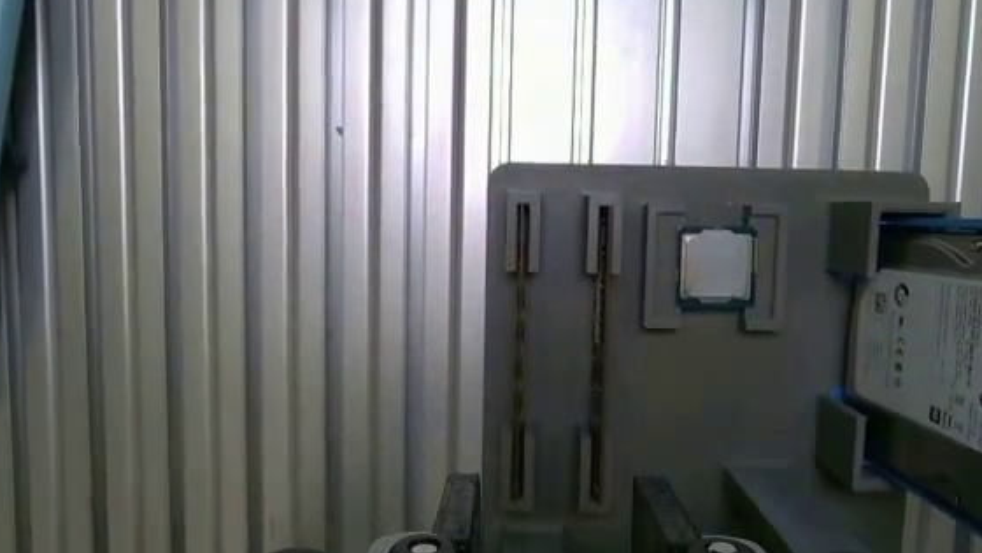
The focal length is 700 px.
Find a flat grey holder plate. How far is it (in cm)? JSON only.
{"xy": [702, 413], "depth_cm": 33.1}
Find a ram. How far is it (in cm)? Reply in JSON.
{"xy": [598, 350], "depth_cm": 32.6}
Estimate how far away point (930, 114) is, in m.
0.325
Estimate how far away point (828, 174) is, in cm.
32.0
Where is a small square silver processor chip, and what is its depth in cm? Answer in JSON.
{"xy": [716, 265], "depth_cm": 31.3}
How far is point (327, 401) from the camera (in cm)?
34.2
